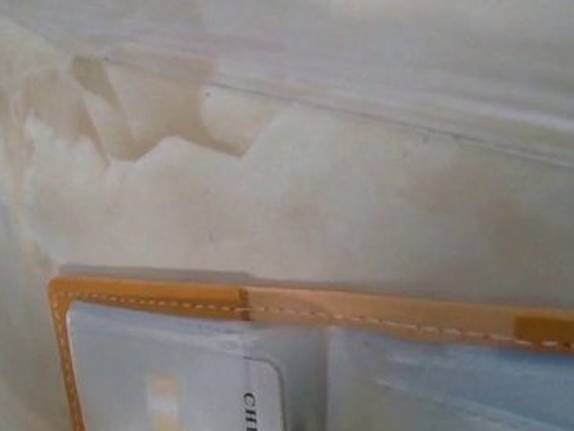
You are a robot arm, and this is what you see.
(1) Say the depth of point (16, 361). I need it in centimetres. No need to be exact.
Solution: It's roughly 15 centimetres from the lens.
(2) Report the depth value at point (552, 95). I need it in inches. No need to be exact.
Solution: Close to 3 inches.
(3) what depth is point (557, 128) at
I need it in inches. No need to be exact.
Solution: Close to 3 inches.
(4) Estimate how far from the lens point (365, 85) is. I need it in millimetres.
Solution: About 82 millimetres.
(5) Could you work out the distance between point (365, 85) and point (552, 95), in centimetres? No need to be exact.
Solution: My estimate is 2 centimetres.
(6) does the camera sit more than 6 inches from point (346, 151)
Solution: No.
